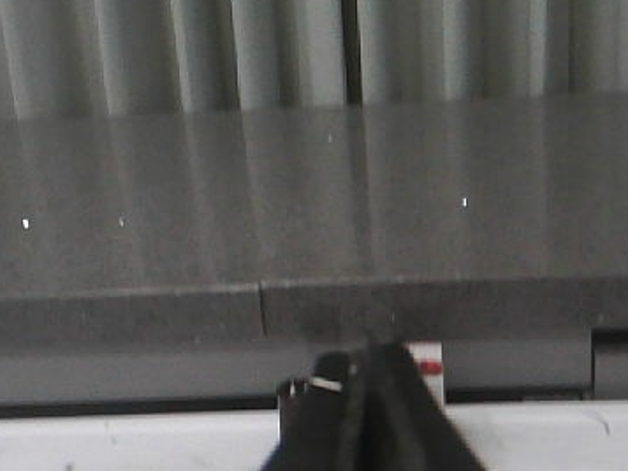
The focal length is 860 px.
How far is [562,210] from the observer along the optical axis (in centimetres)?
69.9

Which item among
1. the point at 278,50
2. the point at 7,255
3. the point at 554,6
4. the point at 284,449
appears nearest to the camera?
the point at 284,449

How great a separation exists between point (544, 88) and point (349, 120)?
28.4 centimetres

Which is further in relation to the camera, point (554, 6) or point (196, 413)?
point (554, 6)

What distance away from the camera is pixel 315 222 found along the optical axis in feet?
2.340

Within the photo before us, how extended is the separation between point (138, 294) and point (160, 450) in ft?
0.344

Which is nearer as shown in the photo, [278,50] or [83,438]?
[83,438]

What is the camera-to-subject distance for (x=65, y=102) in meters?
1.260

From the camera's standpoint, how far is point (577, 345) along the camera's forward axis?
0.597 metres

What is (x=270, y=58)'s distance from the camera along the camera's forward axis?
119.0 centimetres

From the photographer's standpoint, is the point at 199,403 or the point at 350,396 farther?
the point at 199,403

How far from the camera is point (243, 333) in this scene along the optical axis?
61.0cm

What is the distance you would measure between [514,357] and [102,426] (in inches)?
11.57

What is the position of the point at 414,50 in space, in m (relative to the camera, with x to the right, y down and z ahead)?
(0.139, -0.258, 1.186)

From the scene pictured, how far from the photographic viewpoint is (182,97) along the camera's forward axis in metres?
1.217

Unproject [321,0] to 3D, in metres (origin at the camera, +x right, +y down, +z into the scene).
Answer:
(0.009, -0.314, 1.143)

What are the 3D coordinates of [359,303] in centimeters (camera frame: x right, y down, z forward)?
(3.1, 4.6, 59.7)

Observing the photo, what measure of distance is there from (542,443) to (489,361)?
70mm

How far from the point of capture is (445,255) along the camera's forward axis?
625 millimetres

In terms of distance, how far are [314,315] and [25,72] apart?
2.583 ft

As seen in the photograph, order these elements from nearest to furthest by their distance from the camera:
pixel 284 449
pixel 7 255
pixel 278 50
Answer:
1. pixel 284 449
2. pixel 7 255
3. pixel 278 50

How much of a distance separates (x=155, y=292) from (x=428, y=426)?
0.529m

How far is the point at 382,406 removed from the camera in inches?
3.77
